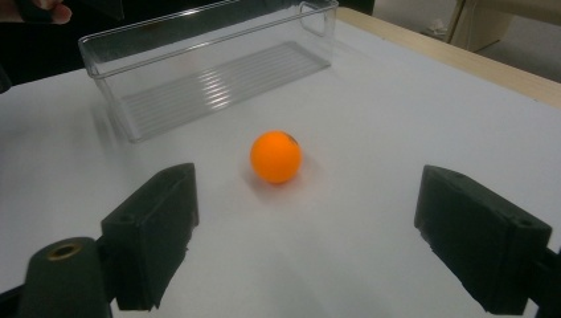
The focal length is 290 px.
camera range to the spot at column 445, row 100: 30.4 cm
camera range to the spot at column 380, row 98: 31.2 cm
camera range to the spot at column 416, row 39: 45.3 cm
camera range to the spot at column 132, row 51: 31.3 cm
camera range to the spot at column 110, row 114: 31.8 cm
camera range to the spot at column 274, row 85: 33.4 cm
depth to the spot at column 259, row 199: 22.5 cm
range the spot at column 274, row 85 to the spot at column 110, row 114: 18.6 cm
